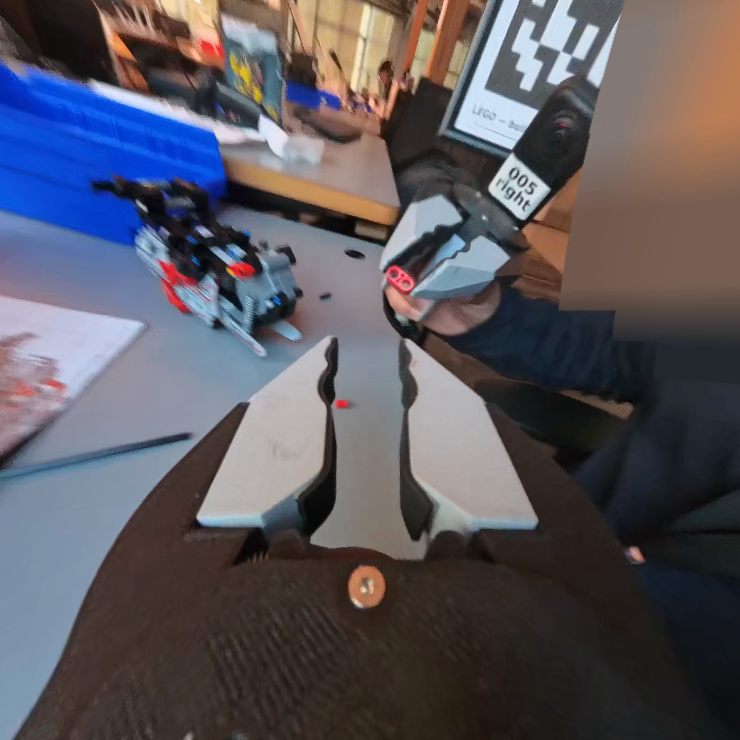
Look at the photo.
Question: How far does the camera sit from the black rod located at x=96, y=454 in cm? Roughly is fine.
Answer: roughly 18cm

Question: Measure how far the spot at pixel x=491, y=81 and the spot at pixel x=266, y=548 are from each other. Measure in cm. Roughly is fine.
Answer: roughly 75cm

Question: Could you estimate how far the half-built model located at x=212, y=264 is from the camera in cm? Roughly is fine.
Answer: roughly 24cm

Question: Looking at this photo, what's the depth of the table located at x=100, y=400 in cm? Roughly is fine.
Answer: roughly 20cm

Question: What depth does the camera see the spot at pixel x=643, y=517 at in cm? Roughly is fine.
Answer: roughly 20cm

Question: Please give distance of the half-built model located at x=212, y=264 from the spot at pixel x=103, y=72. Measure in cm. Roughly is fine.
Answer: roughly 357cm

Question: which one is more distant the spot at pixel x=266, y=548 or the spot at pixel x=366, y=498
Answer: the spot at pixel x=366, y=498

Question: Give me the range from the camera to the spot at pixel x=202, y=358. Measure in cm. Roughly is fine.
Answer: roughly 25cm

